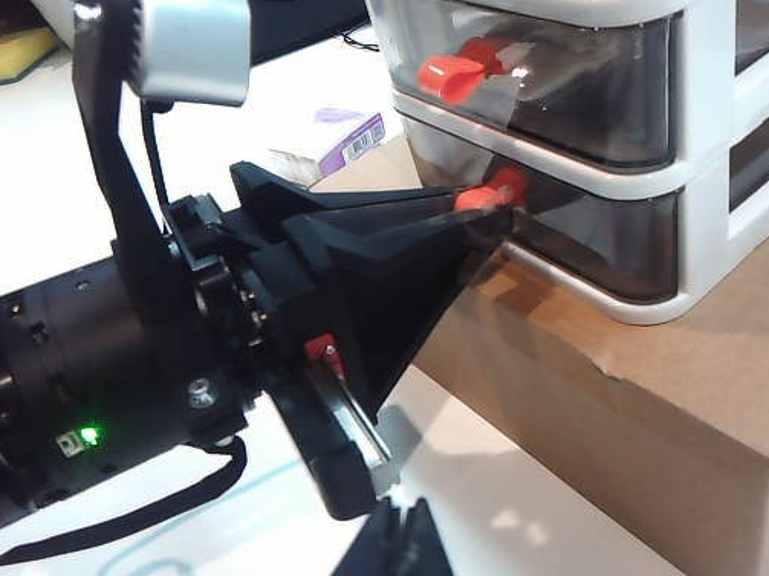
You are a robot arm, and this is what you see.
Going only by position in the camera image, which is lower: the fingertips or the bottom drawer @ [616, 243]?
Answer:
the fingertips
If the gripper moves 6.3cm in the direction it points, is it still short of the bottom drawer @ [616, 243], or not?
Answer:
yes
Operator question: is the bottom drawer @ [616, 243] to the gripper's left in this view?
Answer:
no
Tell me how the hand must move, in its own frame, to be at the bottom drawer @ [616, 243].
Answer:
5.1cm to the right, then 2.4cm down, then 11.9cm forward
